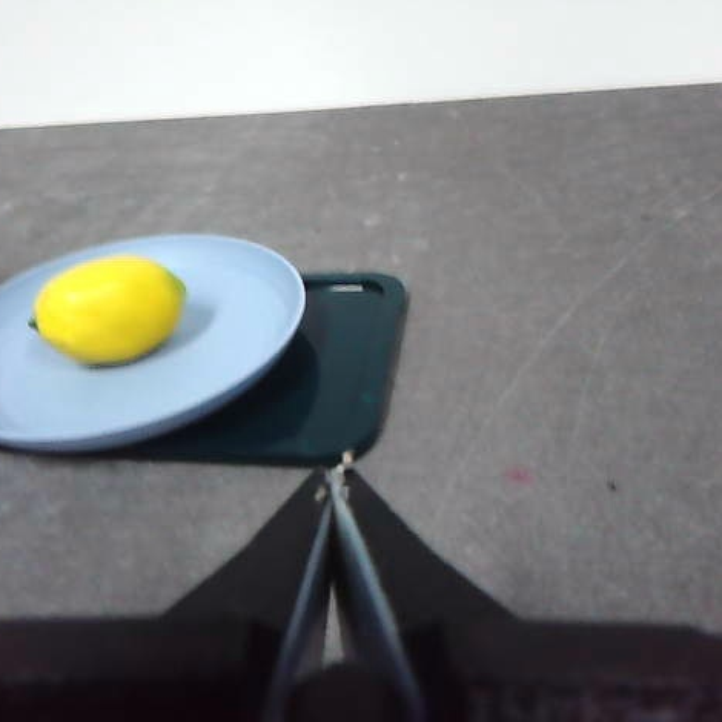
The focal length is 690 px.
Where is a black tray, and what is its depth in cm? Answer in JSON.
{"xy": [344, 370], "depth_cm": 36.0}
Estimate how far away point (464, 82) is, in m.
0.709
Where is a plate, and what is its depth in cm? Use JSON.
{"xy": [231, 346], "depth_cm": 38.0}
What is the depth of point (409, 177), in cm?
57.0
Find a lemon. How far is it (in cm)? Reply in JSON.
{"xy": [109, 308], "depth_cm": 35.0}
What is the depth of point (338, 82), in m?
0.728
